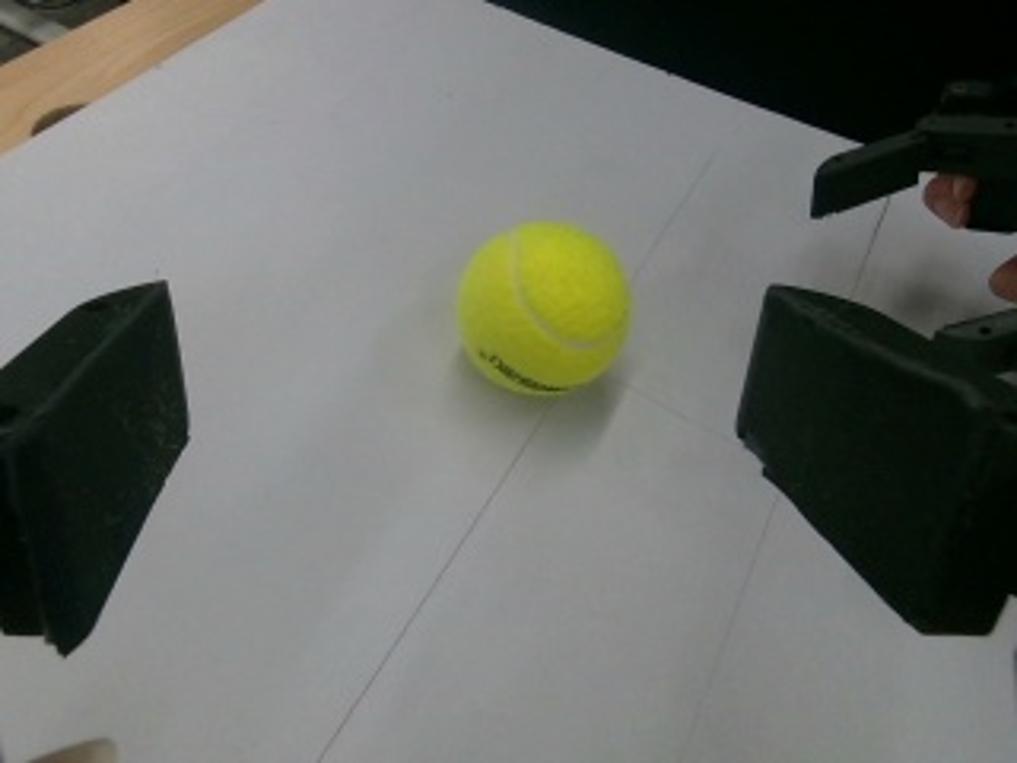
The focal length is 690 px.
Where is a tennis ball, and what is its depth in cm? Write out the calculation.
Position in the image: (545, 294)
Edges: (459, 309), (630, 309)
Size in pixels = 630 - 459 = 171 px
Actual size ~ 6.2 cm
Distance from the camera = focal length * actual size / size in pixels = 690 * 6.2 / 171 = 25.0 cm
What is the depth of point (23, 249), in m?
0.31
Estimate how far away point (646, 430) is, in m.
0.28
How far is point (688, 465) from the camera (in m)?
0.27
